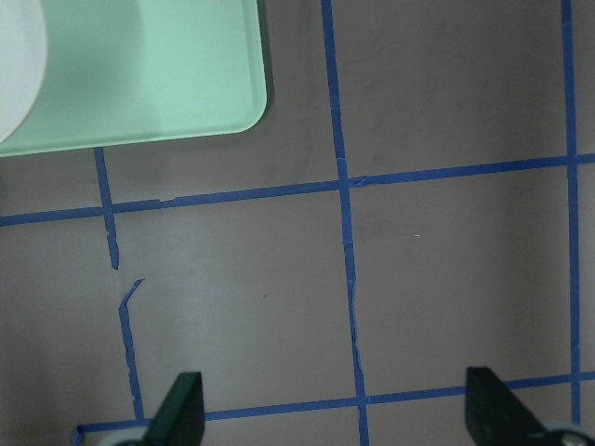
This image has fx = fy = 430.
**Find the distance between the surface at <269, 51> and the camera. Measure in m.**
About 0.425 metres

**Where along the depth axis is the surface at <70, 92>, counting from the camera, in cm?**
About 42.5 centimetres

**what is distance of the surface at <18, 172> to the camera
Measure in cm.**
About 43.7 centimetres

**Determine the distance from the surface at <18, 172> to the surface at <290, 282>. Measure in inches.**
About 11.8 inches

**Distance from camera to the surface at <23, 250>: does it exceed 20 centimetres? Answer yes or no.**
Yes

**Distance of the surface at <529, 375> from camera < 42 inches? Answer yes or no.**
Yes

